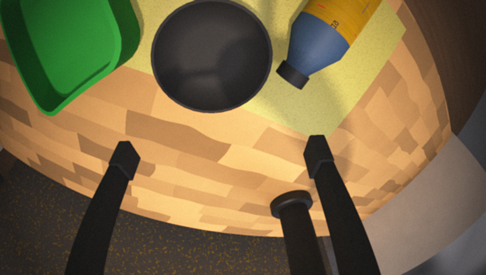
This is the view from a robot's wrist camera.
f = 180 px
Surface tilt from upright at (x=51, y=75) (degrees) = 90
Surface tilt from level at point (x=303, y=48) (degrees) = 48
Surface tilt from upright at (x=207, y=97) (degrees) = 46
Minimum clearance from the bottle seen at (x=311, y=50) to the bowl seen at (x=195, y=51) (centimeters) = 0.5
